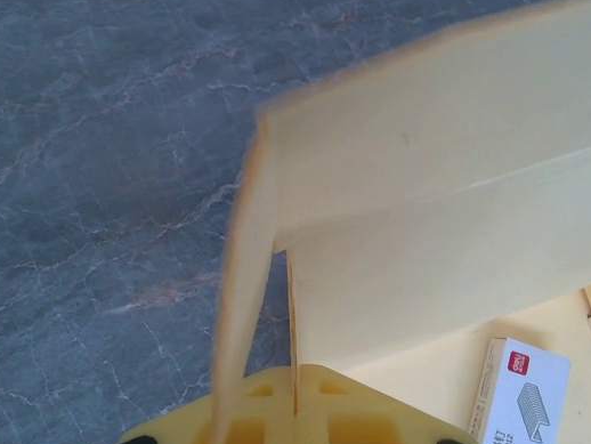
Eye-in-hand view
depth check: pixel (87, 379) vs pixel (138, 438), which is farther
Answer in JSON.
Answer: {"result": "pixel (87, 379)"}
How far back from the lens is pixel (41, 63)? I need it in m. No need to be exact. Answer in JSON.
Answer: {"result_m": 0.22}
Quick one: pixel (124, 86) or pixel (478, 10), which is farther out from the camera? Answer in JSON.
Answer: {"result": "pixel (478, 10)"}
How far is pixel (81, 362) from me, looking through this camera? I need it in m. No need to be exact. Answer in JSON.
Answer: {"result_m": 0.19}
If I drew a straight line from pixel (478, 10) to pixel (81, 362), how long would it be? I need it in m. No need to be exact. Answer in JSON.
Answer: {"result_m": 0.29}
What is the distance between the camera and pixel (448, 403)? I need it in m. No need to be exact. Answer in JSON.
Answer: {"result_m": 0.20}
